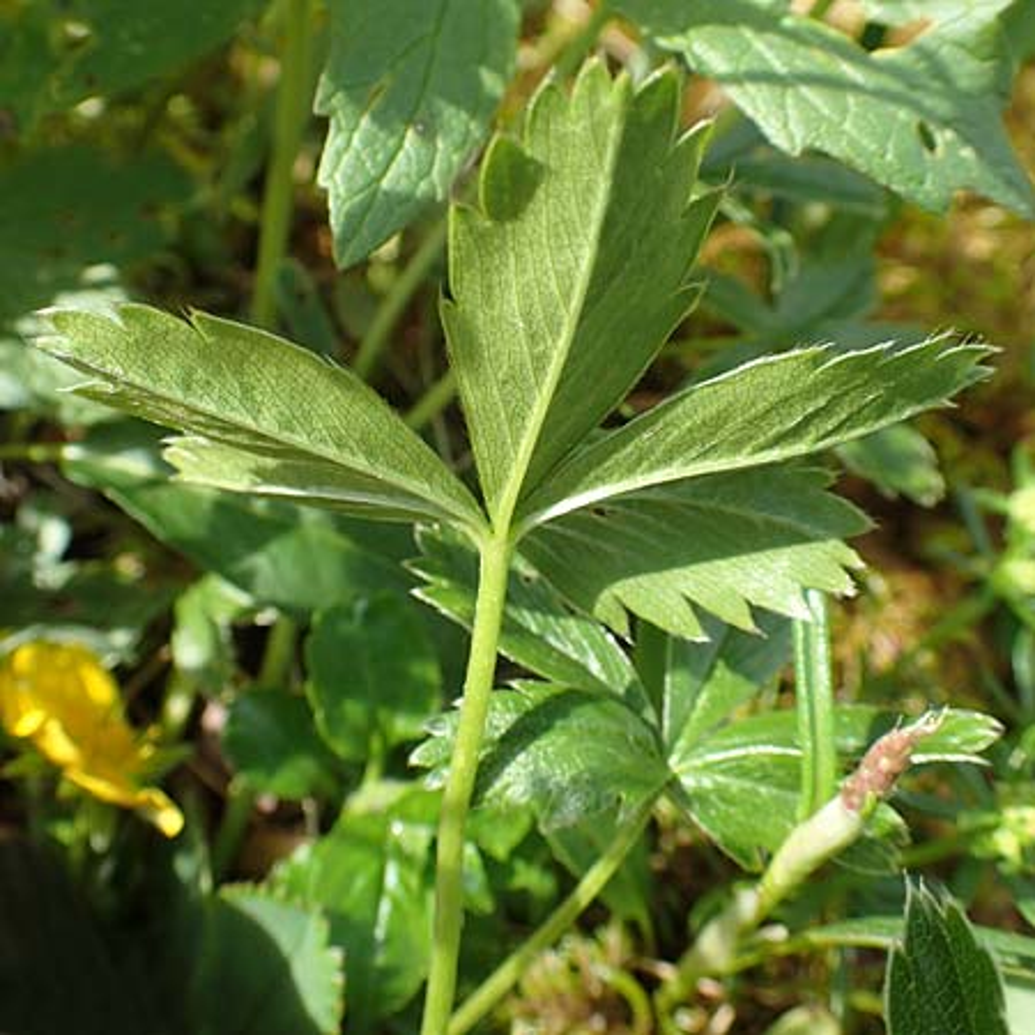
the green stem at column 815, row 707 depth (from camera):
5.1 inches
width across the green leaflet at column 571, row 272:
0.5 inches
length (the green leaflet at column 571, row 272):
0.9 inches
